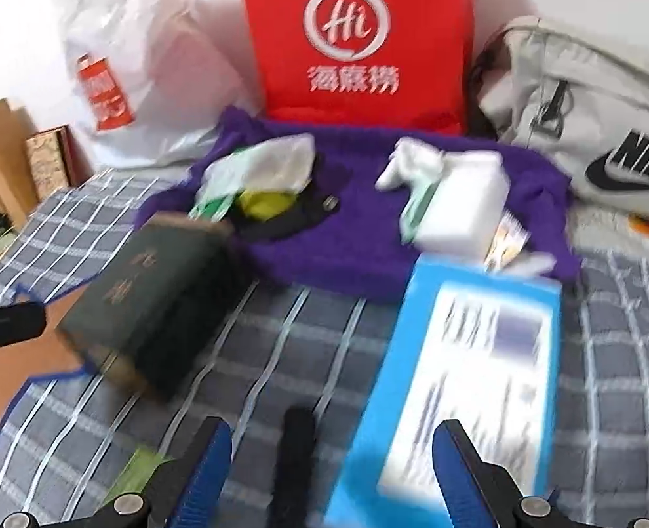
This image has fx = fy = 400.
Taking depth into account, what's the distance between the dark green book at (157, 307) and the grey Nike bag at (625, 126)?
Around 42.3 cm.
Compute the depth of the white sponge block at (461, 204) in camera coordinates.
28.5 cm, roughly.
For this image, determine the depth of the dark green book at (157, 307).
About 22.6 cm.
